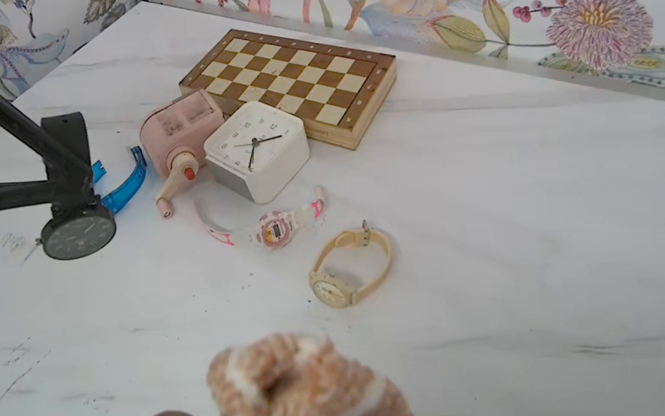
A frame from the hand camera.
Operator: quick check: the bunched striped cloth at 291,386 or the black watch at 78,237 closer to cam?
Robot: bunched striped cloth
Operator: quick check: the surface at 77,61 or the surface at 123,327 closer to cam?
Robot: surface at 123,327
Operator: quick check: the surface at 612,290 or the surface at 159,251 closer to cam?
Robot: surface at 612,290
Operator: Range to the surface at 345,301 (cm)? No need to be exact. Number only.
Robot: 41
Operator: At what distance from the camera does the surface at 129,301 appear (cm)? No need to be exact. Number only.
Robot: 44
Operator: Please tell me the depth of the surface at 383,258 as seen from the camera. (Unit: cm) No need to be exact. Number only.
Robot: 44
